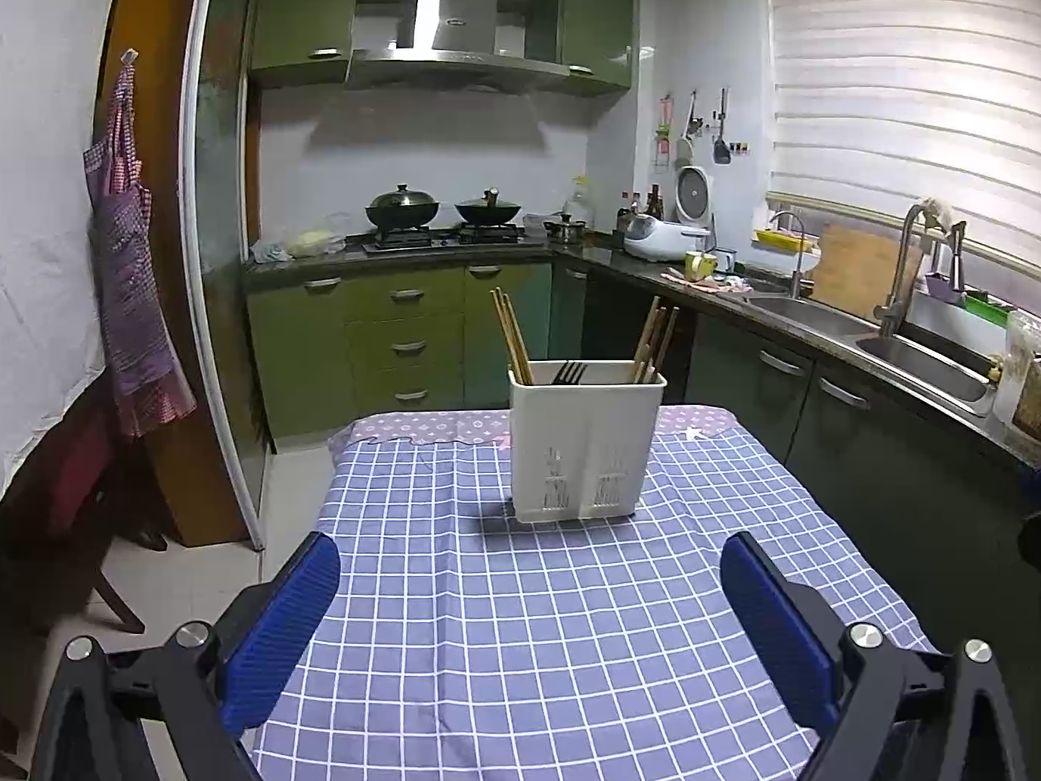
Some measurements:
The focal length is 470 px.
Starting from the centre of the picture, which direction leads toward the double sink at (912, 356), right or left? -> Right.
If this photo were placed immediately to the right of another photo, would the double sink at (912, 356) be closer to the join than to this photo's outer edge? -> No.
